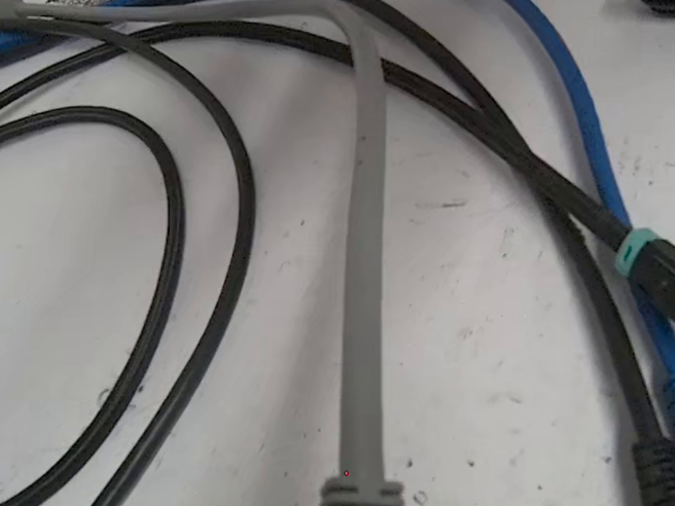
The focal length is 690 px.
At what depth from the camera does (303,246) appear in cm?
23.8

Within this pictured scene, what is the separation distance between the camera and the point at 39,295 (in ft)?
0.887

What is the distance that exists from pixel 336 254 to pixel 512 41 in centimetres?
10.0

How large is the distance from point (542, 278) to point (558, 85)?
0.073 m

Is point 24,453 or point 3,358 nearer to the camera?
point 24,453

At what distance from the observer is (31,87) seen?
344mm

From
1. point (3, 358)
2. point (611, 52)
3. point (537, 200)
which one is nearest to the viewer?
point (537, 200)

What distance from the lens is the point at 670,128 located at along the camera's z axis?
21.3 cm

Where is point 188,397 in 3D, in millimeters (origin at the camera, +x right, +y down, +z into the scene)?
(-47, 43, 217)

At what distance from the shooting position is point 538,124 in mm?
231

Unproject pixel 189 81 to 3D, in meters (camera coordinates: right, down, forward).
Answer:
(-0.062, -0.066, 0.299)

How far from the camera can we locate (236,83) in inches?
11.85

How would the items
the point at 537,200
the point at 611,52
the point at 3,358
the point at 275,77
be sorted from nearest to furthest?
the point at 537,200 → the point at 611,52 → the point at 3,358 → the point at 275,77

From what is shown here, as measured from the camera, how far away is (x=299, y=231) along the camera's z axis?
24.2 centimetres

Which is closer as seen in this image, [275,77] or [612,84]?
[612,84]

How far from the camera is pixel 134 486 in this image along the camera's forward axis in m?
0.207

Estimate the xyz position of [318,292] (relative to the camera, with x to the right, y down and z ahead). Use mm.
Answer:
(-6, 12, 224)

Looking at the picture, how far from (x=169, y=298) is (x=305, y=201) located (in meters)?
0.057

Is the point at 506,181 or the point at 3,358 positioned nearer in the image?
the point at 506,181

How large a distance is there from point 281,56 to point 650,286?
0.187 m

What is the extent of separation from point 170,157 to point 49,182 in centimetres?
6.5

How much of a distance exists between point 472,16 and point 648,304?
0.140 meters

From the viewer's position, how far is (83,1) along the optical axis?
1.273ft
